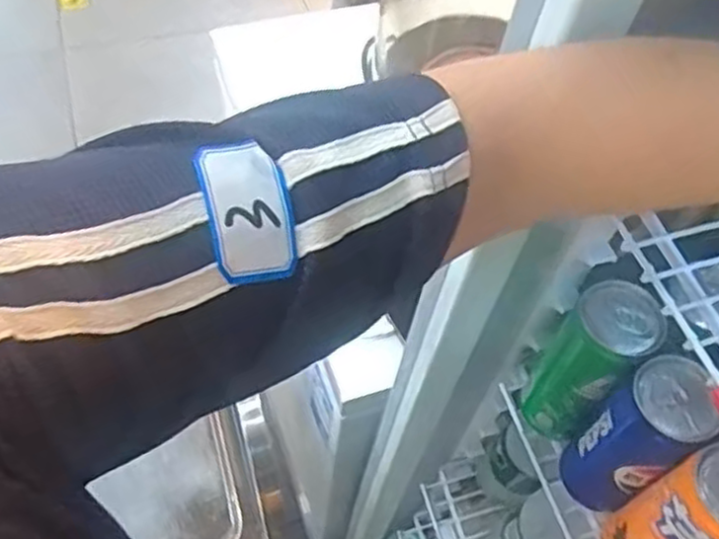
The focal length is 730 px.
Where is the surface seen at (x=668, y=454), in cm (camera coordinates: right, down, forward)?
(18.2, 10.9, 43.1)

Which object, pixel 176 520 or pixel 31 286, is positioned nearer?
pixel 31 286

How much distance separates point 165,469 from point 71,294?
743mm

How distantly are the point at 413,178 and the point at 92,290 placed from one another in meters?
0.112

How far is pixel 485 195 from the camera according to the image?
0.277 metres

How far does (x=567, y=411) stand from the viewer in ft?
1.678

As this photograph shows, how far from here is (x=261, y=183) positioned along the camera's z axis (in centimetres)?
23.7

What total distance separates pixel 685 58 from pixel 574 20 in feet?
0.170

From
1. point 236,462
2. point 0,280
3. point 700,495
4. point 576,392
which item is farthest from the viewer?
point 236,462

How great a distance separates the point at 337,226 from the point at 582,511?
15.23 inches

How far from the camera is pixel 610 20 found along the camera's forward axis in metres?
0.302

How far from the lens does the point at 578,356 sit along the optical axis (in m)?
0.476

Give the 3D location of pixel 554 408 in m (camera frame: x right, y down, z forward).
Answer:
(0.139, 0.099, 0.520)

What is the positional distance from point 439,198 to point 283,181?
0.057 metres

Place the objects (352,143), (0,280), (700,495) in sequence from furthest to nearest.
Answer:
(700,495) > (352,143) > (0,280)

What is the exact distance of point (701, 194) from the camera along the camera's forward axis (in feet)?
1.007

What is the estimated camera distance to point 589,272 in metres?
0.485

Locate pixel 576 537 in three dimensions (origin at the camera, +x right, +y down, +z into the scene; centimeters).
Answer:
(15.7, 19.4, 52.8)

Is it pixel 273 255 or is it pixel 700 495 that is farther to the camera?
pixel 700 495

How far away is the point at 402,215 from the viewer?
25.5cm

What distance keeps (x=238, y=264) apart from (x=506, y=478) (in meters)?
0.537

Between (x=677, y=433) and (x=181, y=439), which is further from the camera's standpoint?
(x=181, y=439)

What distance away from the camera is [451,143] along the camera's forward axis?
25.8 centimetres
